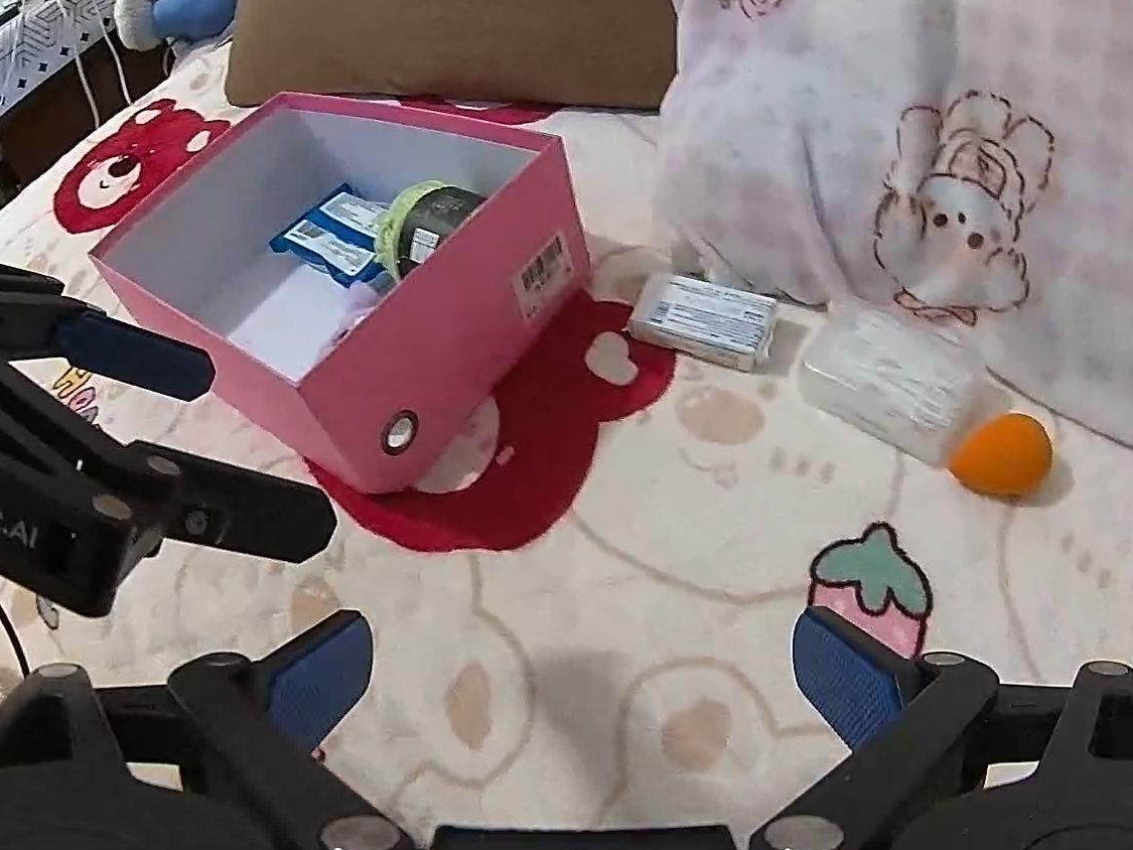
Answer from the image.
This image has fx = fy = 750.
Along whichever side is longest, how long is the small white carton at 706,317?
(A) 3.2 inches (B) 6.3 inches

(A) 3.2 inches

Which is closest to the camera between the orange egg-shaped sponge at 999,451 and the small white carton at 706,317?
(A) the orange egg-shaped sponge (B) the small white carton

(A) the orange egg-shaped sponge

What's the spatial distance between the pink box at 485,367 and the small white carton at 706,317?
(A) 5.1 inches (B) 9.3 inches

(A) 5.1 inches

